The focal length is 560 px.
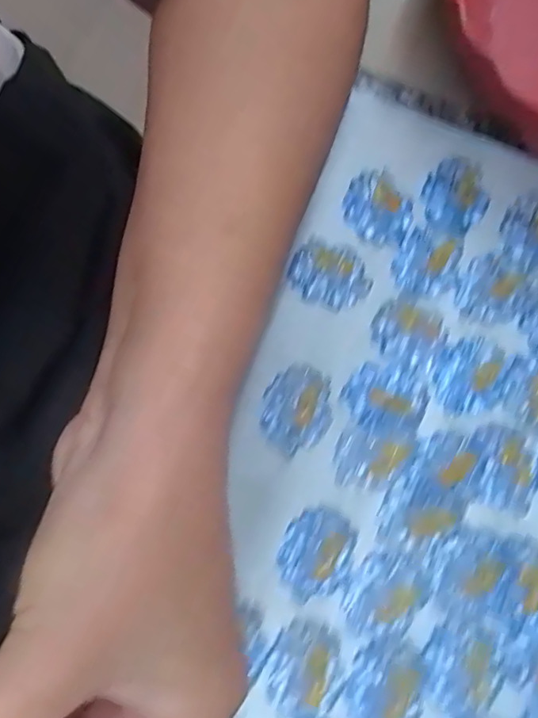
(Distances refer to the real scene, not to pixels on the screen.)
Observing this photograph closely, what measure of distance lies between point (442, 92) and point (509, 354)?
0.139m

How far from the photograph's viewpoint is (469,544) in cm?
23.8

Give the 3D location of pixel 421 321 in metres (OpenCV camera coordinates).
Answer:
(0.072, -0.017, 0.262)

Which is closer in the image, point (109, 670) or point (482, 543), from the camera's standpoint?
point (109, 670)

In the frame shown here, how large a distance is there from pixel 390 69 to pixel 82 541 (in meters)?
0.283

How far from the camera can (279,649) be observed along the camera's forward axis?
0.762ft

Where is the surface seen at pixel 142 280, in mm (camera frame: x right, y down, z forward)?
(-36, -22, 158)

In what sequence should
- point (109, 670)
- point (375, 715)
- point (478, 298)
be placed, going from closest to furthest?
point (109, 670) → point (375, 715) → point (478, 298)

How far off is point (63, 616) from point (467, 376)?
198mm

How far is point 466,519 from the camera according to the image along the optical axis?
0.239 metres

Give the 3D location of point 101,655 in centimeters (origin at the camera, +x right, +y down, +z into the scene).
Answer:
(-3.7, 6.5, 12.1)

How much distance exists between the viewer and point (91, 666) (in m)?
0.120

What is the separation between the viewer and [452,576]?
237 millimetres

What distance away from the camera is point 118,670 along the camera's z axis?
4.82 inches

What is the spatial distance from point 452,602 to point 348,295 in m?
0.144

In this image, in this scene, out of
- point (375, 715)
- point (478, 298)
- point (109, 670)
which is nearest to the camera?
point (109, 670)

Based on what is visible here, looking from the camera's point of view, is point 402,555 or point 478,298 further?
point 478,298

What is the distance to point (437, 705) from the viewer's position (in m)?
0.226

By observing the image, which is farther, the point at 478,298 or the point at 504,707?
the point at 478,298

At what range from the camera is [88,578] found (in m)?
0.120

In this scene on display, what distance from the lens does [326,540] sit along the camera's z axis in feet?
0.785

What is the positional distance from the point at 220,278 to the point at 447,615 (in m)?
0.176

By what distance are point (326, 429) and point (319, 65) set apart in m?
0.147
